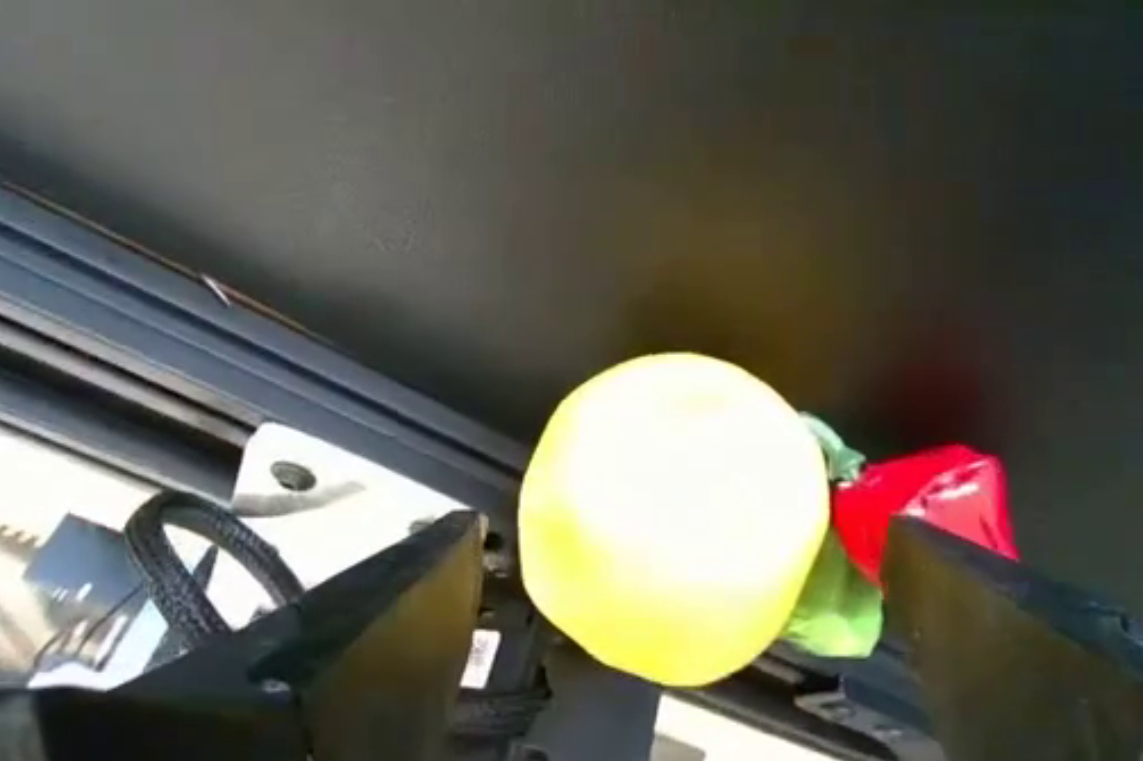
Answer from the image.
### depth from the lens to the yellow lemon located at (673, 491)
11.0cm

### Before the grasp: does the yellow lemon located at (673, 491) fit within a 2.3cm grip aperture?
Nope

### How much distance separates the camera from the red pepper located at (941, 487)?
12.6cm

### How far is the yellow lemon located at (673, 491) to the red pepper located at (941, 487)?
5.0cm

